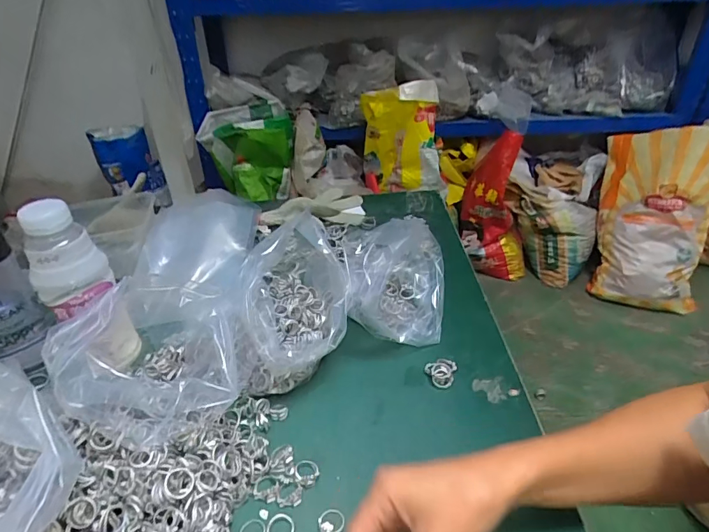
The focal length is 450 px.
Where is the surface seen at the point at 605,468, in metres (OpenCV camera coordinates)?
(0.172, 0.139, 0.307)

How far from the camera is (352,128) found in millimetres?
1794

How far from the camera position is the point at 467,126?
5.912 ft

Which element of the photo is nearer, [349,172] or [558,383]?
[558,383]

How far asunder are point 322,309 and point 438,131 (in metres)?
1.42

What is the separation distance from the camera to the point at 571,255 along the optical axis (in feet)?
5.84

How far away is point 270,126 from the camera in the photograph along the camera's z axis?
1.57 metres

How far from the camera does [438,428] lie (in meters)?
0.43

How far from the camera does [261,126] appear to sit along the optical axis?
5.066 feet

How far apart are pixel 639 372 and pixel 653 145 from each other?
2.598ft

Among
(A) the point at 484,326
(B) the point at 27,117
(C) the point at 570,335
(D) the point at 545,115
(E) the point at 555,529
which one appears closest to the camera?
(E) the point at 555,529

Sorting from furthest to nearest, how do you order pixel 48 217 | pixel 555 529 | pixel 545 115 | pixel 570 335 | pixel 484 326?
pixel 545 115
pixel 570 335
pixel 484 326
pixel 48 217
pixel 555 529

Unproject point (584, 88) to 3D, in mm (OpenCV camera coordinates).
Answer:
(907, -698, 1764)

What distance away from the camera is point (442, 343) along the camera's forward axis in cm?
51.3

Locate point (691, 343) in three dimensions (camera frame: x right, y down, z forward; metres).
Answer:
(1.092, 0.251, 1.448)

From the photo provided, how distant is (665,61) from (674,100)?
15.5 centimetres

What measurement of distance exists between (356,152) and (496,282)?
2.601ft

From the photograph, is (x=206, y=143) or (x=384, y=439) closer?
(x=384, y=439)

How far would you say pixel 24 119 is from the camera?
2096 millimetres

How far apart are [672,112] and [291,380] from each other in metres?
1.96

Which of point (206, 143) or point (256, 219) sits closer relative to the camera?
point (256, 219)

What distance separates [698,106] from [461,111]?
0.90 meters

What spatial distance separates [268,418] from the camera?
1.437ft
